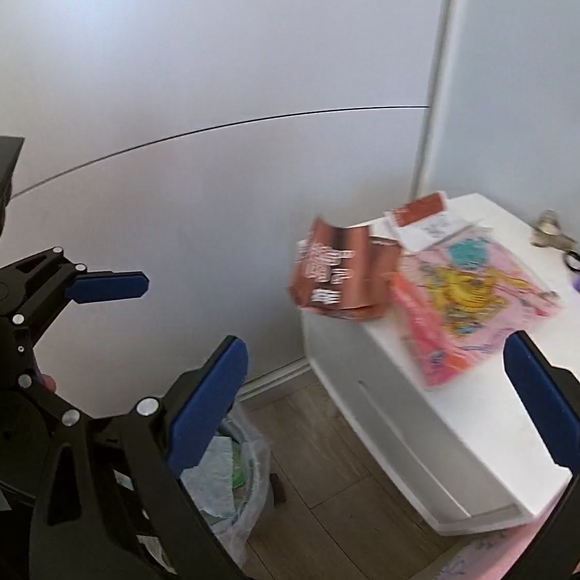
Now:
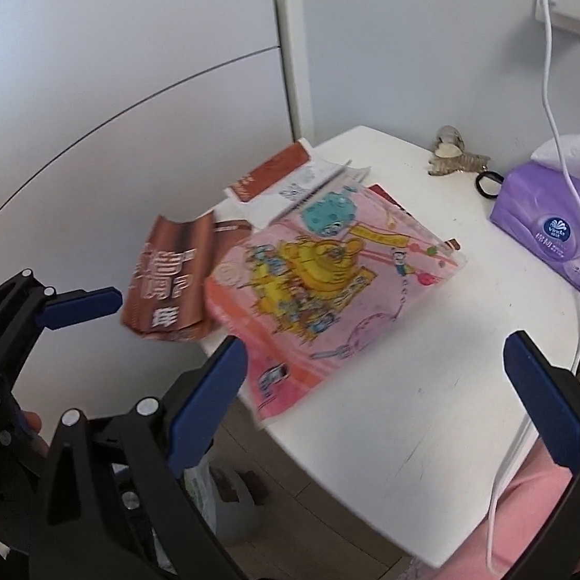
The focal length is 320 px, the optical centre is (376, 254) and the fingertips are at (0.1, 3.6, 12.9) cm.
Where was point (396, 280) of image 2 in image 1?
[520, 308]
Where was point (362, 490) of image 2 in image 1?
[493, 446]
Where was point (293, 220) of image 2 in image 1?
[441, 251]
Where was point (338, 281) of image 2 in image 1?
[478, 302]
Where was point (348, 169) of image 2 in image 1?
[477, 225]
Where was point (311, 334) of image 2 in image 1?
[459, 334]
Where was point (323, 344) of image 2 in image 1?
[471, 341]
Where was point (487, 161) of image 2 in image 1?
[574, 244]
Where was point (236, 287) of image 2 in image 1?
[416, 285]
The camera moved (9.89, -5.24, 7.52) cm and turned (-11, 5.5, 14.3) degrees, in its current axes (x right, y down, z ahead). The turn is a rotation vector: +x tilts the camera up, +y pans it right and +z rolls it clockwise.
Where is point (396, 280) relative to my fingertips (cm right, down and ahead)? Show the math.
In image 1: (520, 308)
Lens distortion: too large to triangulate
Depth: about 22.0 cm
Right of the camera = (x - centre x) * depth / focal length = (396 - 376) * 22.0 / 320 = 1.4 cm
Down from the camera = (y - centre y) * depth / focal length = (280 - 254) * 22.0 / 320 = 1.8 cm
Offset = (right, down, depth) - fingertips = (1.4, 1.8, 22.0) - (0.1, 3.6, 12.9) = (1.3, -1.8, 9.1) cm
Would the fingertips close on that exact spot? no
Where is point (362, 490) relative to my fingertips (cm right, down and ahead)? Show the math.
In image 1: (493, 446)
Lens distortion: too large to triangulate
Depth: about 14.1 cm
Right of the camera: about -0.8 cm
Down from the camera: about 13.1 cm
Offset = (right, down, depth) - fingertips = (-0.8, 13.1, 14.1) - (0.1, 3.6, 12.9) = (-0.9, 9.5, 1.2) cm
Would the fingertips close on that exact spot? no
